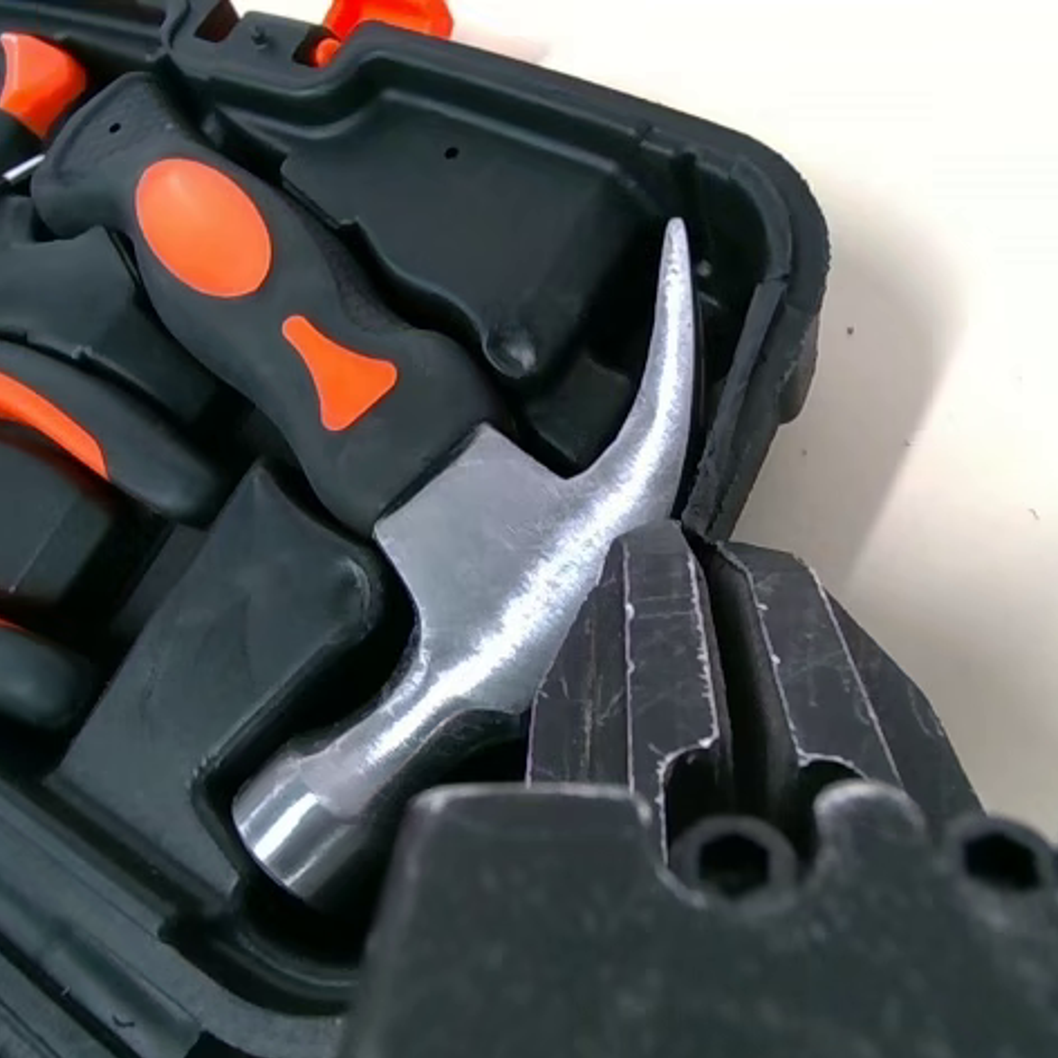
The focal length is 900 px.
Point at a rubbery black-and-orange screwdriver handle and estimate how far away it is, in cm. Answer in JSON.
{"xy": [373, 397], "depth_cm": 13.0}
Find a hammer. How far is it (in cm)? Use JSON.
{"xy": [494, 539], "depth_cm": 11.2}
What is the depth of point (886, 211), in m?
0.146
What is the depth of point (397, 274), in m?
0.143
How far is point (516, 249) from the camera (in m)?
0.136
